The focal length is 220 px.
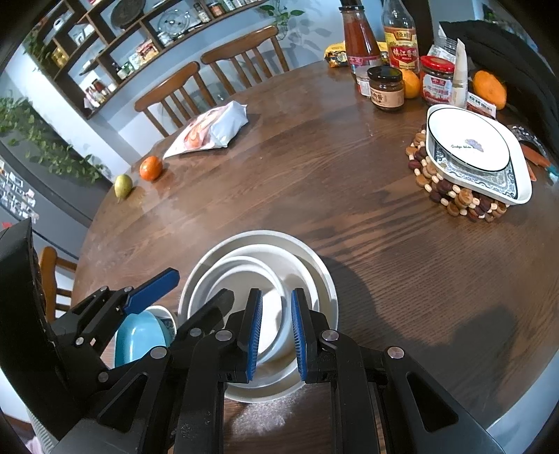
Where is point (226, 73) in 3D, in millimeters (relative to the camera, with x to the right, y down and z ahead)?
(-293, -954, 952)

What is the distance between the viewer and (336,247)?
8.44 inches

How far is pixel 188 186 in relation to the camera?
0.367m

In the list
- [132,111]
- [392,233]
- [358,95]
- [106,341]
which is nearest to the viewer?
[106,341]

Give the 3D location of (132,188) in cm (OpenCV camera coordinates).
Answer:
(-40.7, -14.2, 49.5)

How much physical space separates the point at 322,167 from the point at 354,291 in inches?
6.59

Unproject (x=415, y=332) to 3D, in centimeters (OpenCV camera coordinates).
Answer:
(12.2, 8.3, 14.8)

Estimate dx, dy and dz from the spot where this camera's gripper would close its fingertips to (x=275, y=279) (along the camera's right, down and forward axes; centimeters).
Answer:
(-0.2, -1.0, 0.9)

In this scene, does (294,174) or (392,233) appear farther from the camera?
(294,174)

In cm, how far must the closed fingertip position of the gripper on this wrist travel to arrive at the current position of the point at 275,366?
5.4

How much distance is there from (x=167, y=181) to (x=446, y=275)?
50.6cm

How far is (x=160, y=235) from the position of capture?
0.333 metres

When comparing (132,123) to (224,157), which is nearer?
(224,157)

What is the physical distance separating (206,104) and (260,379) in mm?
1400

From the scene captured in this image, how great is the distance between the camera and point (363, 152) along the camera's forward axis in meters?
0.260

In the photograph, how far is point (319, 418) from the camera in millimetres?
141

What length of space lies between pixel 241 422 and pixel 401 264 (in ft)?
0.745

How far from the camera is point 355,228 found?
216 millimetres

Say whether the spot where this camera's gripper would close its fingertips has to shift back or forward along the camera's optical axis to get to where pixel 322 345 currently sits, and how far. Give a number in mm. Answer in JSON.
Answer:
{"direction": "back", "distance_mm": 54}

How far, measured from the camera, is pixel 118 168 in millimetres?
1152

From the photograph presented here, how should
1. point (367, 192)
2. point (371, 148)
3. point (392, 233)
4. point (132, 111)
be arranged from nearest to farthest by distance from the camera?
point (392, 233), point (367, 192), point (371, 148), point (132, 111)

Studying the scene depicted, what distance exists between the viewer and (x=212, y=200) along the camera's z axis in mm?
320

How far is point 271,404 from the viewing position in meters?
0.161

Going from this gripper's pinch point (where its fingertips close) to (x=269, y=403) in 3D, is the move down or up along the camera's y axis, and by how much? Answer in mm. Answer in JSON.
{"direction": "down", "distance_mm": 122}

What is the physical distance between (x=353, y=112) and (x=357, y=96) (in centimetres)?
6.5

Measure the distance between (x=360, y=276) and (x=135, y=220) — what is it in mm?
448

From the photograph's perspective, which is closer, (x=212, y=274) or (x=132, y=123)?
(x=212, y=274)
